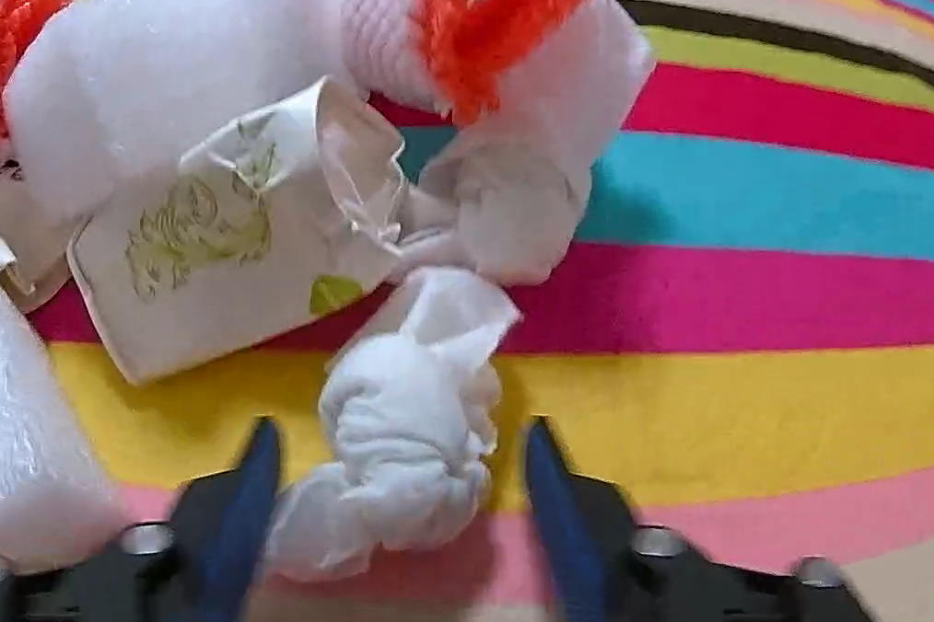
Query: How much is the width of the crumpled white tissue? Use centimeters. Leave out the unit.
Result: 3.7
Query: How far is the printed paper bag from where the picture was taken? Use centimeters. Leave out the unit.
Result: 13.7
